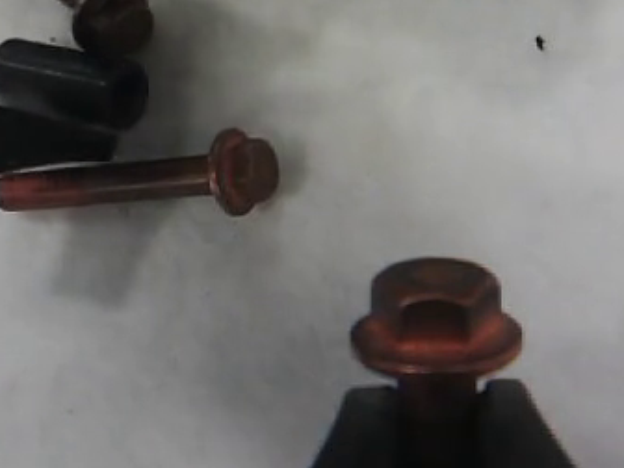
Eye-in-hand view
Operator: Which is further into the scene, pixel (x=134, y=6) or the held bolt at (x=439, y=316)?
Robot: pixel (x=134, y=6)
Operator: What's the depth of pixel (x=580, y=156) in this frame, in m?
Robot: 0.195 m
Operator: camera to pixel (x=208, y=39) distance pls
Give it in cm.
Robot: 23.0 cm
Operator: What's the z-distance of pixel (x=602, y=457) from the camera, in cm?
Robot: 18.7 cm
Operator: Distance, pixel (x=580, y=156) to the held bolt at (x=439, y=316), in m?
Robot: 0.107 m
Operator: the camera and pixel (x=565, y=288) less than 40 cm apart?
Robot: yes
